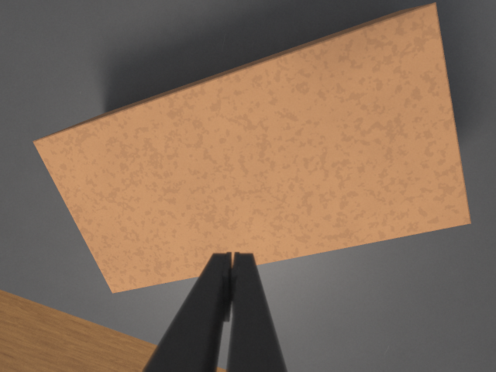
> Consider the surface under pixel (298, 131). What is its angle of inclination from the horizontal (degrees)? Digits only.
0
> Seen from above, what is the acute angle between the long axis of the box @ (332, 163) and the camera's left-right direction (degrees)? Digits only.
19
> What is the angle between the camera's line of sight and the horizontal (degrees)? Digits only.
66
